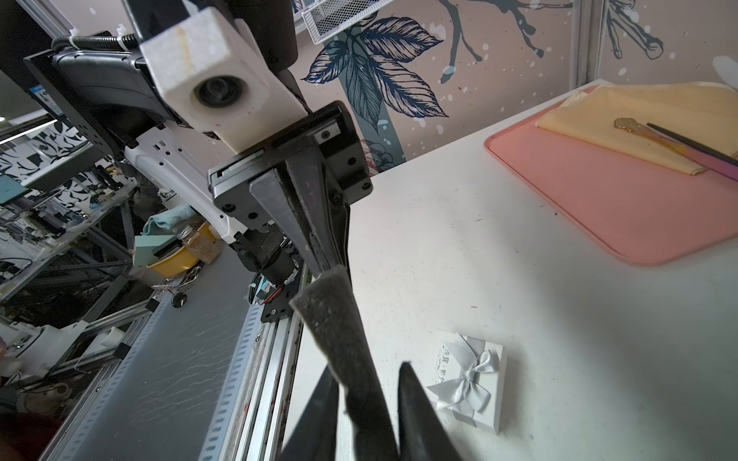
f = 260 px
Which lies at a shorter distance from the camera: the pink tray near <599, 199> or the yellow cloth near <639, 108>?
The pink tray.
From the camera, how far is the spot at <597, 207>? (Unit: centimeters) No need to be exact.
37 centimeters.
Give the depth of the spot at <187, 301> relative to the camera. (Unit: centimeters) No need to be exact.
69 centimeters.
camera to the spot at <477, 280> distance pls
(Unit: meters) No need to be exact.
0.38 meters.
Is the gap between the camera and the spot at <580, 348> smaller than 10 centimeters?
No.
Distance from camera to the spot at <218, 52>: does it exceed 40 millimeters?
Yes.
